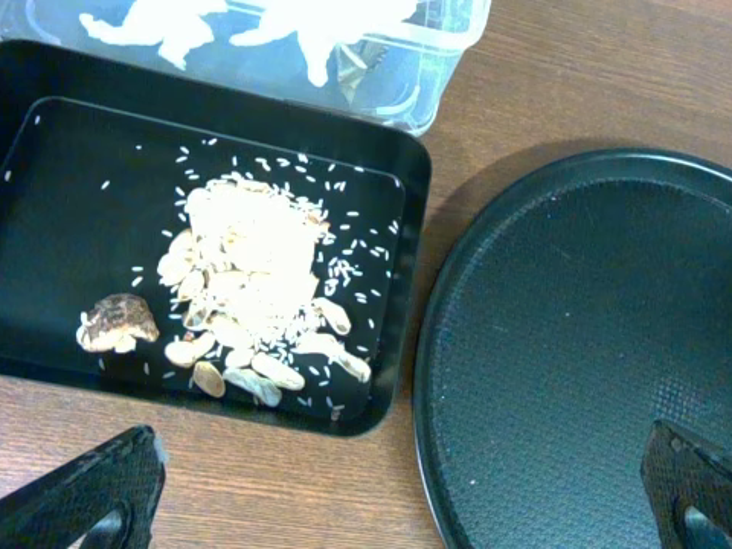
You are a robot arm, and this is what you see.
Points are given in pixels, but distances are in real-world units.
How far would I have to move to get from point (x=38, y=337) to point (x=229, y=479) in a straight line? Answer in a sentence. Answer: Between point (x=38, y=337) and point (x=229, y=479), the distance is 137 millimeters.
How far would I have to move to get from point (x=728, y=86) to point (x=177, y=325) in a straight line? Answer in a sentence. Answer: Between point (x=728, y=86) and point (x=177, y=325), the distance is 490 millimeters.
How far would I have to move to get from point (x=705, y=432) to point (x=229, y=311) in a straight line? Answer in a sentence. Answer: Between point (x=705, y=432) and point (x=229, y=311), the distance is 325 millimeters.
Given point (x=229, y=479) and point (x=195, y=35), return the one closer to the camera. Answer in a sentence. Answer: Between point (x=229, y=479) and point (x=195, y=35), the lens is nearest to point (x=229, y=479).
